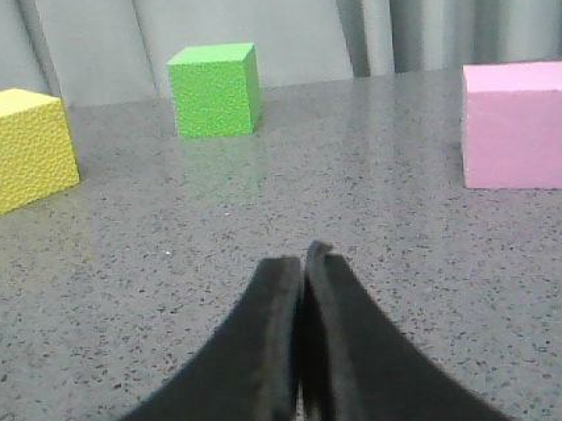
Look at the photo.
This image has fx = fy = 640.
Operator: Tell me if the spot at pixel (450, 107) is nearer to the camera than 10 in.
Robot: no
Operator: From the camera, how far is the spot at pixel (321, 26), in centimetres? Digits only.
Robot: 61.8
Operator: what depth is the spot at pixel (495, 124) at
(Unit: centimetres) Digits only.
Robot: 35.8
